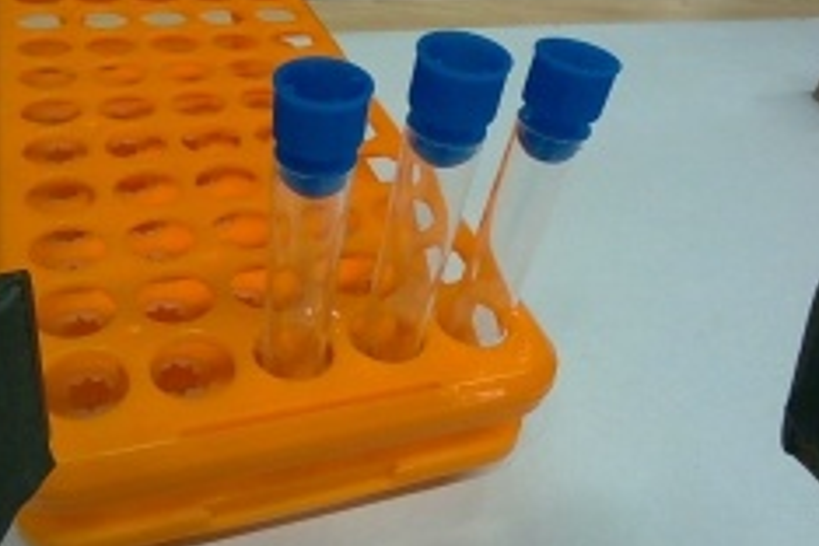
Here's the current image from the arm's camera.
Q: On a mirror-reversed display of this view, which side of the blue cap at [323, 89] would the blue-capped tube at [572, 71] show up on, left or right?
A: left
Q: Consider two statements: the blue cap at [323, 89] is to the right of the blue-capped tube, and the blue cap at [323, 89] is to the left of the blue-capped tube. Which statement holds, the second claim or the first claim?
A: the second claim
